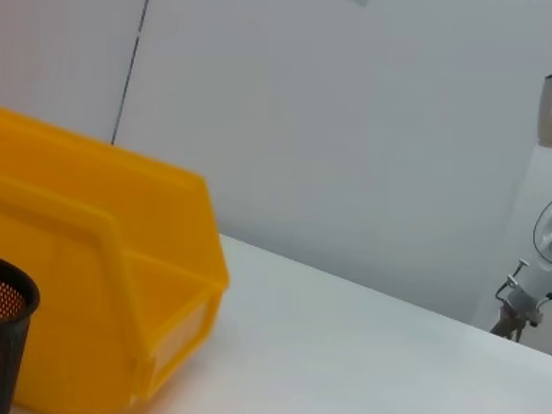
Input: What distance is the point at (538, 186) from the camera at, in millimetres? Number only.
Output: 2383
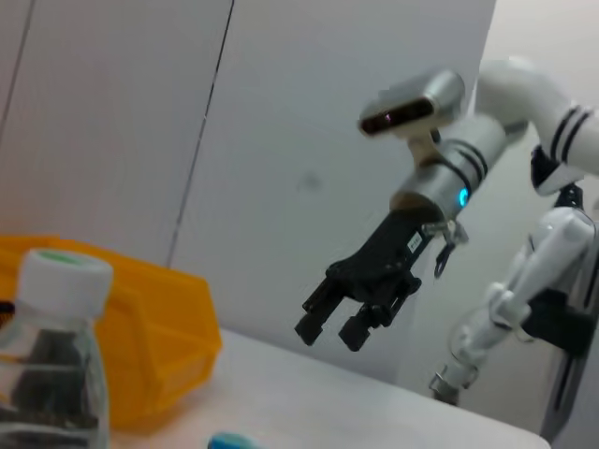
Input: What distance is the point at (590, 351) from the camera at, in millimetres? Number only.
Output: 1807
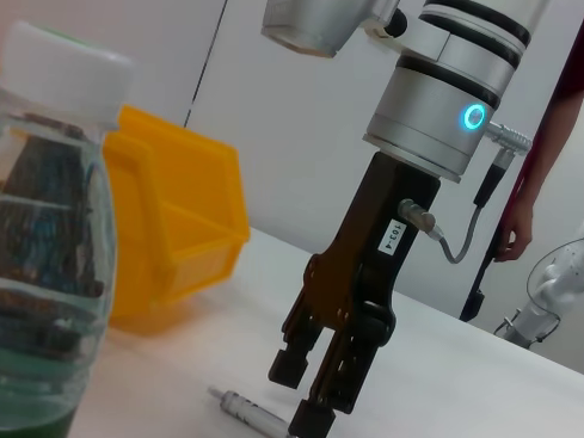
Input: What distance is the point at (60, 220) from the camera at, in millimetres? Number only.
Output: 185
